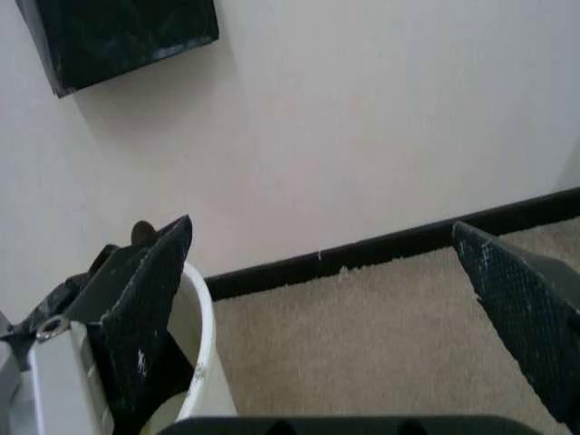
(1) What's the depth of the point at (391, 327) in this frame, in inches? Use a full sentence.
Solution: The distance from the camera to the point at (391, 327) is 21.2 in.
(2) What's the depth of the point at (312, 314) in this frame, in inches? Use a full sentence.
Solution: The distance from the camera to the point at (312, 314) is 23.6 in.
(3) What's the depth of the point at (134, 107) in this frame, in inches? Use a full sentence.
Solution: The distance from the camera to the point at (134, 107) is 20.3 in.
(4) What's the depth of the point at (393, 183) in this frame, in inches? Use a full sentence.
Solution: The distance from the camera to the point at (393, 183) is 22.3 in.
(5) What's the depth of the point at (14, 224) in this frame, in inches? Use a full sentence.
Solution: The distance from the camera to the point at (14, 224) is 23.3 in.
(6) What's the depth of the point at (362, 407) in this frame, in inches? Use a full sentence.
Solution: The distance from the camera to the point at (362, 407) is 18.2 in.
